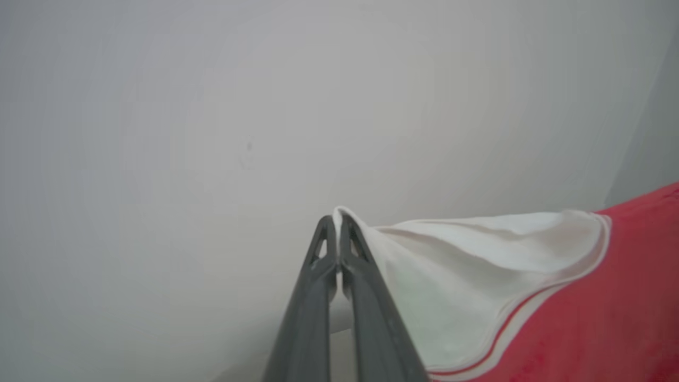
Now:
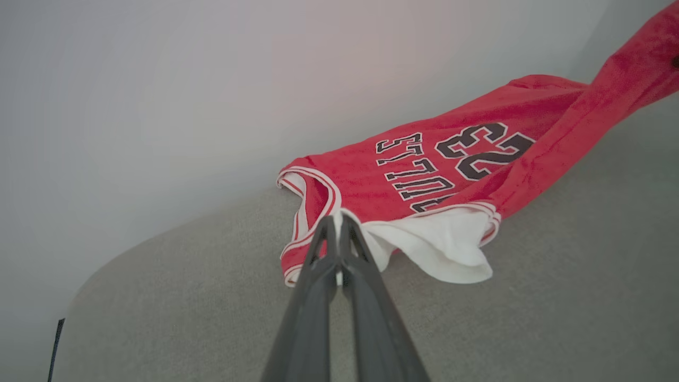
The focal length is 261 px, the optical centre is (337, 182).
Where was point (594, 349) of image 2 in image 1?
out of view
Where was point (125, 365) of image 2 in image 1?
out of view
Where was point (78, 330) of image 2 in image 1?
out of view
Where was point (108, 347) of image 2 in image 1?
out of view
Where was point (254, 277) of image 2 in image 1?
out of view
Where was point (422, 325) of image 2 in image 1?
out of view
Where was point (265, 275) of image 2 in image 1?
out of view
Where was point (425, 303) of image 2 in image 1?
out of view
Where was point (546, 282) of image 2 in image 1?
out of view
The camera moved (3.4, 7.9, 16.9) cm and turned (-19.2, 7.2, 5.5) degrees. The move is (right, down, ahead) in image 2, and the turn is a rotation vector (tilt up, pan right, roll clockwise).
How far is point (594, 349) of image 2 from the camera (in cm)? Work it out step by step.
Same point in image 1: out of view, so can't triangulate
Estimated depth ~ 18.8 cm
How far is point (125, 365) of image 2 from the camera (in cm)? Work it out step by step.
Same point in image 1: out of view, so can't triangulate
Estimated depth ~ 24.1 cm
